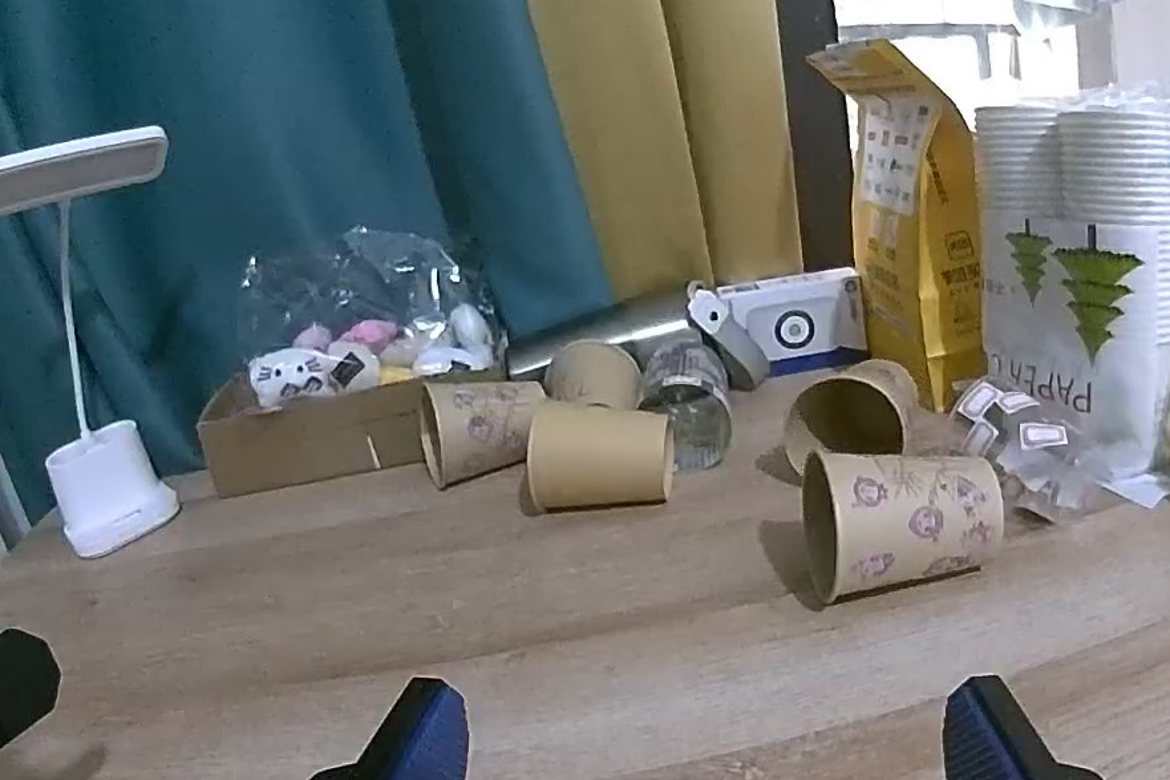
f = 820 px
> Does the white desk lamp lie farther from the camera than the cup, or closer to it?
(A) closer
(B) farther
B
> To get to the cup, which way along the depth axis does the yellow bag at column 913, row 201 move, closer to the camera or farther from it?
(A) farther
(B) closer
B
> Toward which side of the frame must the white desk lamp be moved to get to the cup? Select left or right.
(A) right
(B) left
A
